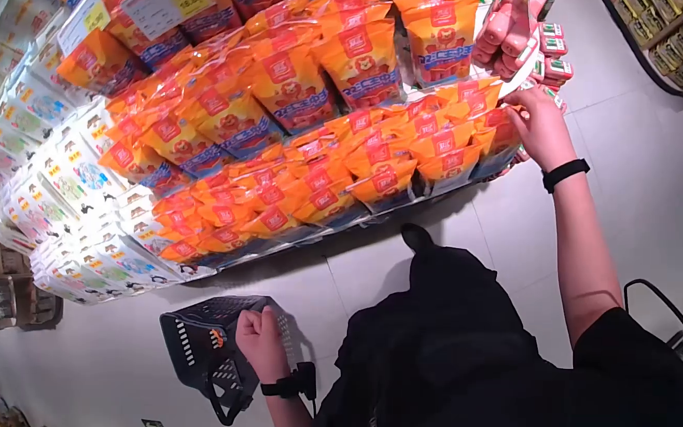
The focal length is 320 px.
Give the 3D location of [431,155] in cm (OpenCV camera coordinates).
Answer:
(16.8, -10.9, 57.8)

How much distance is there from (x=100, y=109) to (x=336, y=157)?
55.9cm

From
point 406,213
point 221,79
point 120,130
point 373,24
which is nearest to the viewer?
point 373,24

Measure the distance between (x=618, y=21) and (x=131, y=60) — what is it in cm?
303.7

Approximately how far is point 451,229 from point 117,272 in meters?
1.527

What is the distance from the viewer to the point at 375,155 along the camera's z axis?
0.609m

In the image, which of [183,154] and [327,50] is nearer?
[327,50]

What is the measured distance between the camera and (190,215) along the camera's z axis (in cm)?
66.4

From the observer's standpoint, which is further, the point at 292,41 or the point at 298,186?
the point at 298,186

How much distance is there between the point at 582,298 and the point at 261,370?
51.2cm

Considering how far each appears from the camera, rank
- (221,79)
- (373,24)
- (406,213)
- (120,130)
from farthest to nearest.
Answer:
(406,213) > (120,130) > (221,79) > (373,24)

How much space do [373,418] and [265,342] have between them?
269 millimetres

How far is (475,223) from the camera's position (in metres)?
1.634

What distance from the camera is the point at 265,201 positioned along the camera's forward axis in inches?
25.76

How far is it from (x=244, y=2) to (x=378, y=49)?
263 mm

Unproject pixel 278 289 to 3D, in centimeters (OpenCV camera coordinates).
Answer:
(-34.9, 41.8, 170.8)

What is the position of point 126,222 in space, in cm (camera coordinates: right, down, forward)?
(-55.4, 3.9, 68.2)

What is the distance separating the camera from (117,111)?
1.783 feet

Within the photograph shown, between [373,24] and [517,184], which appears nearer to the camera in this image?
[373,24]

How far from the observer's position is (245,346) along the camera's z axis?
493 mm

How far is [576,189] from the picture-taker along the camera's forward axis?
1.239 ft

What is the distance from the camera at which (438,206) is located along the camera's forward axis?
154.8cm

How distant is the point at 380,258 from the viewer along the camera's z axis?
1.634m
